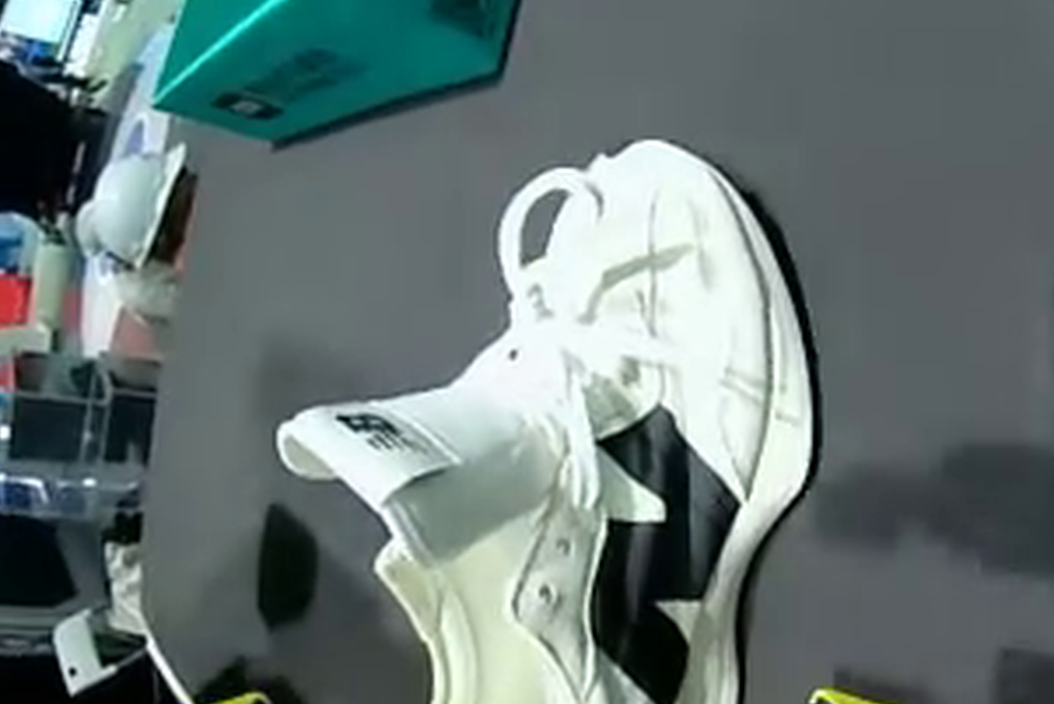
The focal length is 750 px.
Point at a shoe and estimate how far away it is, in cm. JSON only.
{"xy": [583, 495], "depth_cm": 22.4}
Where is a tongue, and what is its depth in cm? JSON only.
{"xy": [442, 460], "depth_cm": 19.2}
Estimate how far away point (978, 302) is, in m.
0.222
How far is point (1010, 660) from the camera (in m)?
0.204
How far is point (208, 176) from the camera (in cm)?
84.6
